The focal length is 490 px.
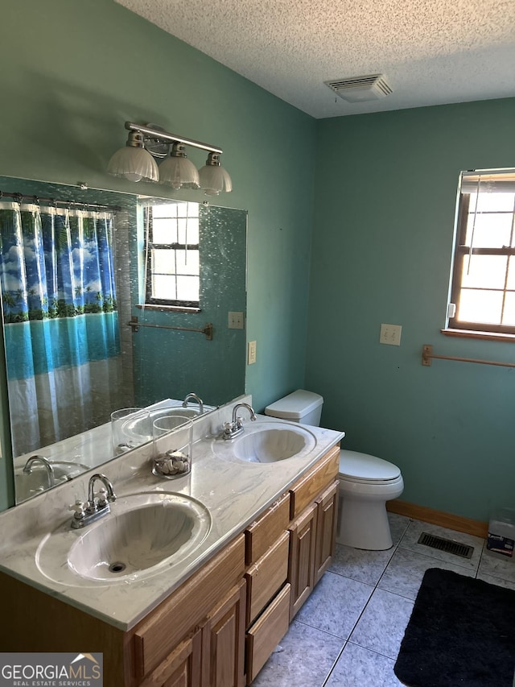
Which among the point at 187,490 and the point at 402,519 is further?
the point at 402,519

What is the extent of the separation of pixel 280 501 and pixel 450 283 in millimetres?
1722

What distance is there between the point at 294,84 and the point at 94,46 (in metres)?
1.14

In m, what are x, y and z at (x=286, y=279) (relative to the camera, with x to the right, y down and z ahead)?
(0.18, -0.39, 2.97)

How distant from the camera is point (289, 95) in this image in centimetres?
260

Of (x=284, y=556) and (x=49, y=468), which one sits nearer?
(x=49, y=468)

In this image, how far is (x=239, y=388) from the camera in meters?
2.64

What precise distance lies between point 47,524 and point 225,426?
0.96 meters

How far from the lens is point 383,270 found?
9.95 ft

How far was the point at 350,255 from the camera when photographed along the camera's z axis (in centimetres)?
311

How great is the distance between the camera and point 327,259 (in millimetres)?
3188

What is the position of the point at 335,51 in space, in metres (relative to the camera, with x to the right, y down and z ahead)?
(0.32, -1.20, 2.03)

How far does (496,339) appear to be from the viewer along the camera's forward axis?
2766 mm

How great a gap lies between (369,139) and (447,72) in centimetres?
72

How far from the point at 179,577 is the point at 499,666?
5.13 feet

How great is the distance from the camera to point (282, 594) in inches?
77.5

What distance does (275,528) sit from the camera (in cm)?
187

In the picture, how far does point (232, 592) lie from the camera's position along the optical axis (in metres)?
1.60

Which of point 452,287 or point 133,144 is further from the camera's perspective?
point 452,287

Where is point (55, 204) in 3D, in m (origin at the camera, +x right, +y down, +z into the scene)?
(-0.63, -0.44, 1.54)

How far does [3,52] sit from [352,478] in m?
2.37

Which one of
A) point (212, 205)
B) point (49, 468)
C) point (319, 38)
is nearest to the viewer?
point (49, 468)

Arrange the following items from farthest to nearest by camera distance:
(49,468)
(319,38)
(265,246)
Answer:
(265,246) > (319,38) > (49,468)
